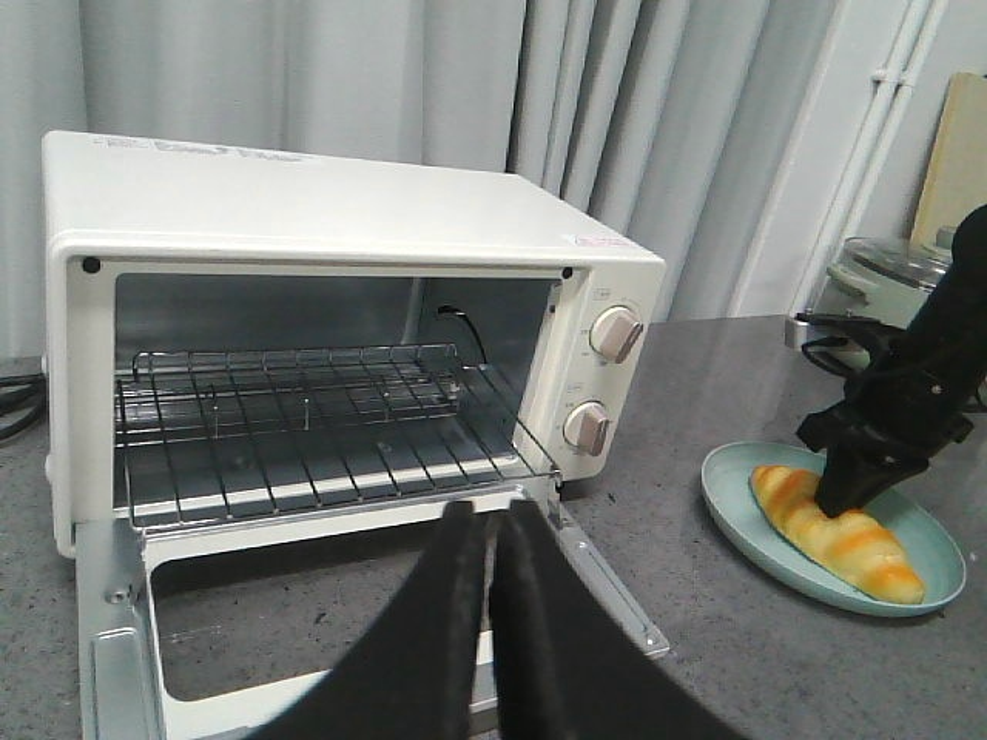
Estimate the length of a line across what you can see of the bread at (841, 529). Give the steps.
True size: about 5.1 cm
Edges: (816, 562), (858, 509)
Size in the image = sqrt((858 - 816)^2 + (562 - 509)^2) = 68 px
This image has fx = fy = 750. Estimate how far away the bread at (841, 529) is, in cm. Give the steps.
Depth = focal length * true size / size in the image = 750 * 5.1 / 68 = 56.2 cm
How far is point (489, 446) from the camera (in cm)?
55.7
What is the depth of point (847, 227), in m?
1.086
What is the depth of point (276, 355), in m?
0.606
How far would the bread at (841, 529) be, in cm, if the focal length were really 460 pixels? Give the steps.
Depth = focal length * true size / size in the image = 460 * 5.1 / 68 = 34.5 cm
